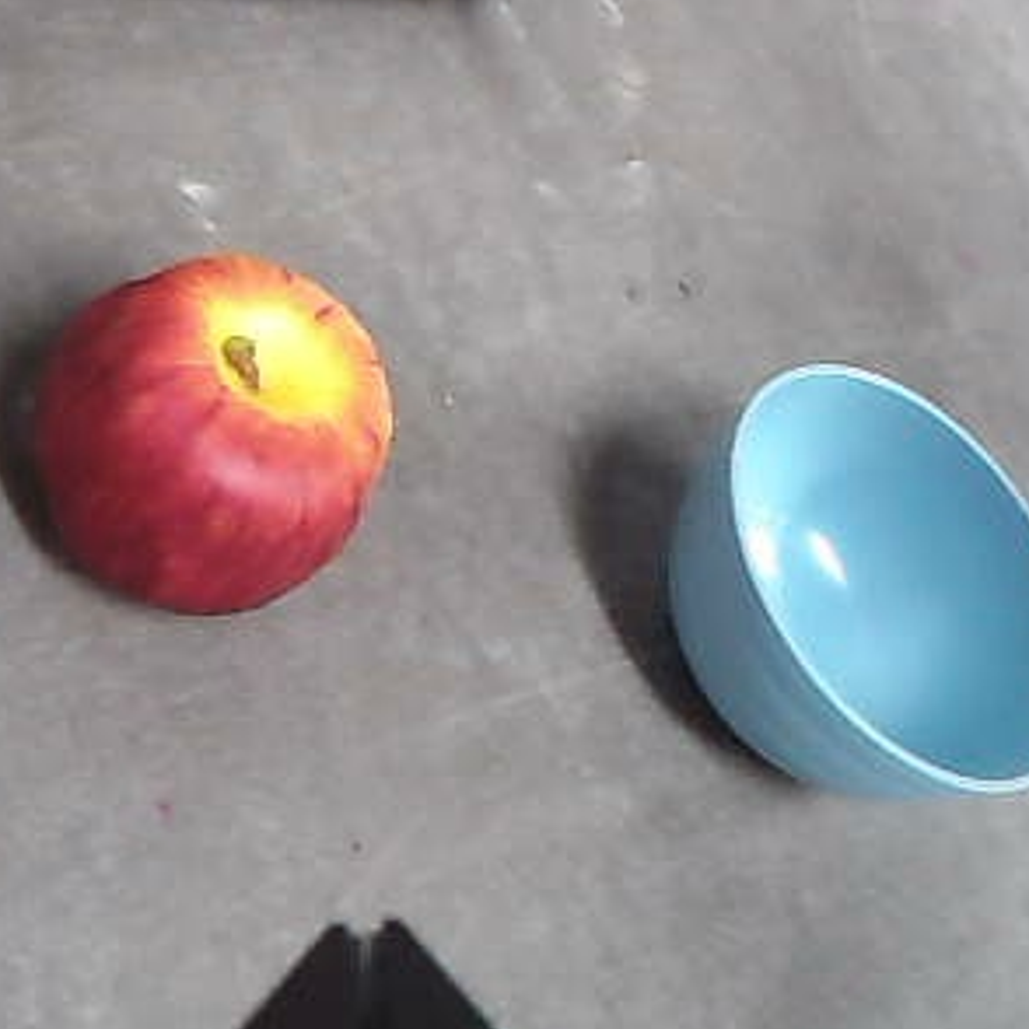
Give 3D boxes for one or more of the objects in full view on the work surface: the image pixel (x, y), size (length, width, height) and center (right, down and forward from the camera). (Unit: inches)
1. red apple: [211, 432], [2.5, 2.5, 2.6], [-2.7, -0.3, 13.3] in

